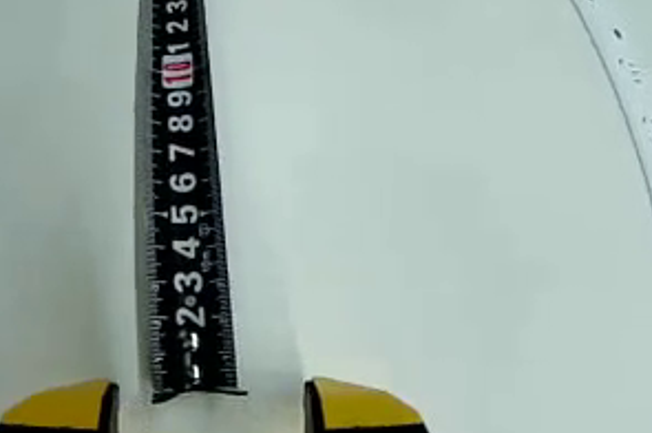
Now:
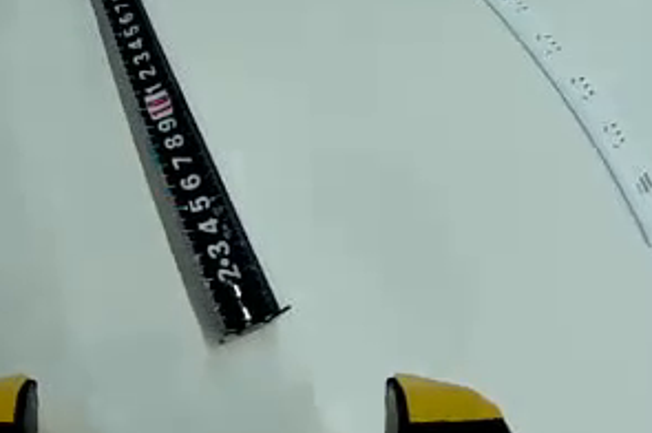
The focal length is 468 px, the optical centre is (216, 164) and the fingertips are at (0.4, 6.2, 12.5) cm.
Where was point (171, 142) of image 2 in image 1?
[176, 122]
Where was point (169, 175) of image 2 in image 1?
[158, 166]
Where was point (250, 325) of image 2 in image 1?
[194, 390]
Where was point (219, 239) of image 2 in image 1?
[194, 269]
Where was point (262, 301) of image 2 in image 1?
[219, 365]
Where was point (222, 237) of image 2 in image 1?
[197, 267]
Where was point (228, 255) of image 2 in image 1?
[198, 292]
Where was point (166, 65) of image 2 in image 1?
[202, 22]
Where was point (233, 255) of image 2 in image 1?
[204, 294]
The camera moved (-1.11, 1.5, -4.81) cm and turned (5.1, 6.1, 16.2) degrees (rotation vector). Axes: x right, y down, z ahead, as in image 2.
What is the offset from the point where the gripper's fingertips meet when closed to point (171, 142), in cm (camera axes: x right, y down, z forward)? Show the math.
Match in image 1: (176, 122)
Lens distortion: small
With the camera's turn undone = (176, 122) rotated by (-5.1, -6.1, -16.2) degrees = (122, 183)
Disparity in x = 122 - 171 = -49 px
Pixels from centre = 122 - 216 = -94 px
Depth = (focal length · move right - pixels from centre · move ahead) / disparity = (468 · (-1.11) - (-94) · (-4.81)) / (-49) = (-519.48 - 452.14) / (-49) = -971.62 / (-49) = 19.8 cm
Right of the camera = (x - centre x) · depth / focal length = (171 - 216) · 19.8 / 468 = -1.9 cm
Down from the camera = (y - centre y) · depth / focal length = (142 - 164) · 19.8 / 468 = -0.9 cm
From the fingertips = (right, down, depth) - fingertips = (-1.9, -0.9, 19.8) - (0.4, 6.2, 12.5) = (-2.3, -7.1, 7.3) cm
Between the fingers? no
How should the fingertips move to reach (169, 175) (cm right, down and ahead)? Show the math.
Match in image 1: (158, 166)
Lens distortion: small
With the camera's turn undone = (158, 166) rotated by (-5.1, -6.1, -16.2) degrees = (116, 231)
Disparity in y = 231 - 175 = 56 px
Pixels from centre = 231 - 164 = 67 px
Depth = (focal length · move down - pixels from centre · move ahead) / disparity = (468 · 1.5 - 67 · (-4.81)) / 56 = (702 - (-322.27)) / 56 = 1024.27 / 56 = 18.3 cm
Right of the camera = (x - centre x) · depth / focal length = (169 - 216) · 18.3 / 468 = -1.8 cm
Down from the camera = (y - centre y) · depth / focal length = (175 - 164) · 18.3 / 468 = 0.4 cm
From the fingertips = (right, down, depth) - fingertips = (-1.8, 0.4, 18.3) - (0.4, 6.2, 12.5) = (-2.2, -5.8, 5.8) cm
Between the fingers? no
